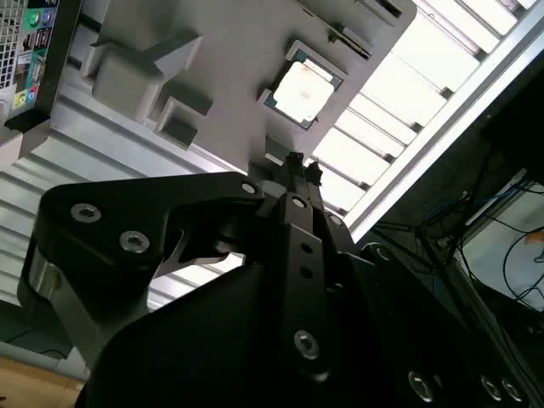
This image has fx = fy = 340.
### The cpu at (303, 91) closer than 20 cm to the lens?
No

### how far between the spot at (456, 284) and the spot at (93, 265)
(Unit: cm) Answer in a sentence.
That's roughly 122.7 cm.

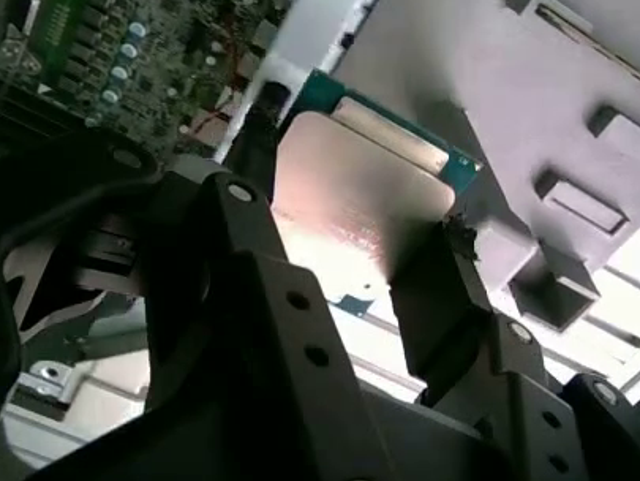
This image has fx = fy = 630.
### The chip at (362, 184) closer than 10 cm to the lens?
No

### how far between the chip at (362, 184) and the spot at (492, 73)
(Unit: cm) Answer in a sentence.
That's roughly 24.1 cm.

